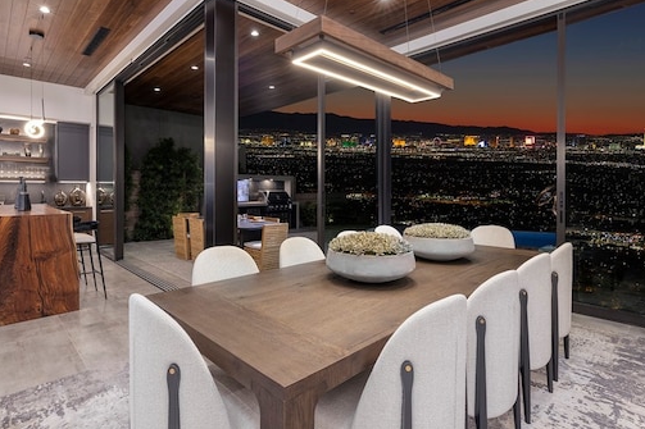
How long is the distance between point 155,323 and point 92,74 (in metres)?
6.33

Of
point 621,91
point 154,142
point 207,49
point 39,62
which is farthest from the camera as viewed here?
point 154,142

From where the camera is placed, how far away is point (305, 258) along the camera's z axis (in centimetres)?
248

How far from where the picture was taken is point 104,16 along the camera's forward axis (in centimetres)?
362

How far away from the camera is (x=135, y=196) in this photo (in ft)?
24.8

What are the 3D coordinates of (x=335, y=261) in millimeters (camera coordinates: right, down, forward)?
(60, 239, 1839)

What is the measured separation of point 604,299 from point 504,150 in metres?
2.07

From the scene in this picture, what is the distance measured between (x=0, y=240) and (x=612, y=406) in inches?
182

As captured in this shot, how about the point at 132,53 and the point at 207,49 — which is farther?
the point at 132,53

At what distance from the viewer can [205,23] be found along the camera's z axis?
3139 millimetres

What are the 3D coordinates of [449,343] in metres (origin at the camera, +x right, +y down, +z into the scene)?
(0.36, 0.37, 1.07)

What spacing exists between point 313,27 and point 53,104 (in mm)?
6654

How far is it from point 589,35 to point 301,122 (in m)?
4.36

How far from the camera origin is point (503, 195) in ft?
15.2

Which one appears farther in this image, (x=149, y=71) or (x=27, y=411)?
(x=149, y=71)

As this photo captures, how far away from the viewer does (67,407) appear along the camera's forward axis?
1.93 m

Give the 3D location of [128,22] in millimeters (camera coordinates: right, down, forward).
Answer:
(-2216, -2198, 3789)

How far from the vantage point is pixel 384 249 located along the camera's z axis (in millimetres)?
1811

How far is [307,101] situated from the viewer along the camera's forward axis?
6.64 m

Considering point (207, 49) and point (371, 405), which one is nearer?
point (371, 405)

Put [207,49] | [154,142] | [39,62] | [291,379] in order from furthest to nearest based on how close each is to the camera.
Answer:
1. [154,142]
2. [39,62]
3. [207,49]
4. [291,379]

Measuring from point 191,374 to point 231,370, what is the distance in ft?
0.43

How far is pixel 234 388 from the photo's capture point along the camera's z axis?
141 centimetres
